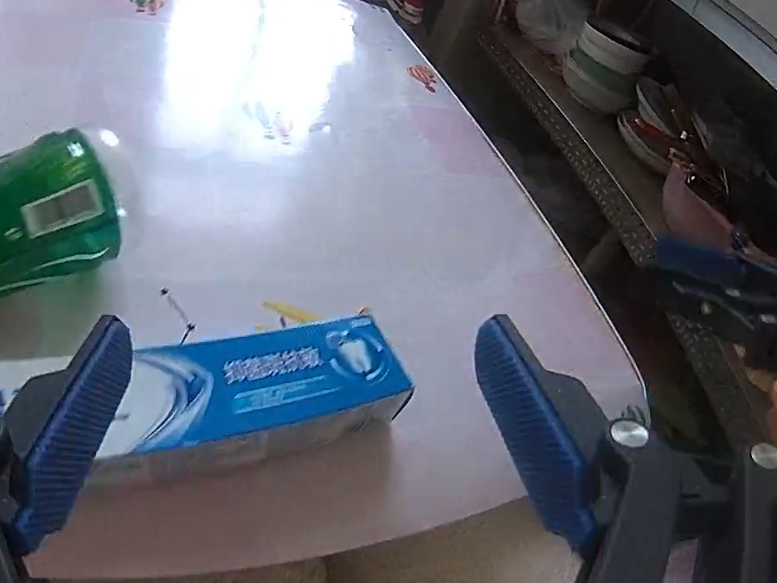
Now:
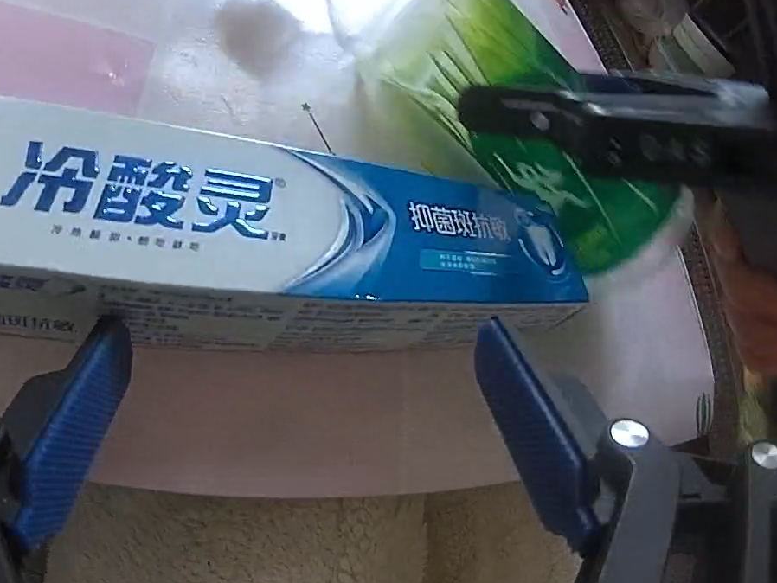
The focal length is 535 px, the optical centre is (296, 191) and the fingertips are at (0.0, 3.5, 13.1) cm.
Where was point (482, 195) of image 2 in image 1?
[295, 334]
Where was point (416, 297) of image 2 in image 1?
[234, 432]
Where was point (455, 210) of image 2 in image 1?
[267, 356]
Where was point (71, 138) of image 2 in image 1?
out of view
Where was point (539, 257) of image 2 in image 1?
[353, 368]
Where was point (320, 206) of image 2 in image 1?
[153, 388]
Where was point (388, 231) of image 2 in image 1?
[206, 391]
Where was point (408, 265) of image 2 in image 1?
[224, 412]
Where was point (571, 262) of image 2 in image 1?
[389, 361]
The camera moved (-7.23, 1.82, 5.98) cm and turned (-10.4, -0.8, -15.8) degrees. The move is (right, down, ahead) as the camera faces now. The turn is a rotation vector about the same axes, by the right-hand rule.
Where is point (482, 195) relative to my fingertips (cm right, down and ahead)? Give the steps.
Same point in image 1: (295, 334)
Lens distortion: small
Without the rotation = (295, 334) rotated by (10.4, 0.8, 15.8) degrees = (278, 230)
Parallax in x = 278 − 482 = -204 px
Pixels from centre = 278 − 296 = -18 px
Depth = (focal length × move right − pixels from centre × move ahead) / parallax = (535 × (-7.23) − (-18) × 5.98) / (-204) = (-3868.05 − (-107.64)) / (-204) = -3760.41 / (-204) = 18.4 cm
Right of the camera ≈ 6.7 cm
Down from the camera ≈ 0.2 cm
From the fingertips = (right, down, depth) − fingertips = (6.7, 0.2, 18.4) − (0.0, 3.5, 13.1) = (6.7, -3.3, 5.3) cm
Would closing now pinch that exact spot? no
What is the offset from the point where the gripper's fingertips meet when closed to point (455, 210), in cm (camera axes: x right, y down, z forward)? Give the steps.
Same point in image 1: (267, 356)
Lens distortion: small
Without the rotation = (267, 356) rotated by (10.4, 0.8, 15.8) degrees = (246, 243)
Parallax in x = 246 − 455 = -209 px
Pixels from centre = 246 − 296 = -50 px
Depth = (focal length × move right − pixels from centre × move ahead) / parallax = (535 × (-7.23) − (-50) × 5.98) / (-209) = (-3868.05 − (-299)) / (-209) = -3569.05 / (-209) = 17.1 cm
Right of the camera = (x − centre x) × depth / focal length = (455 − 296) × 17.1 / 535 = 5.1 cm
Down from the camera = (y − centre y) × depth / focal length = (210 − 191) × 17.1 / 535 = 0.6 cm
From the fingertips = (right, down, depth) − fingertips = (5.1, 0.6, 17.1) − (0.0, 3.5, 13.1) = (5.1, -2.9, 4.0) cm
Would closing now pinch that exact spot? no
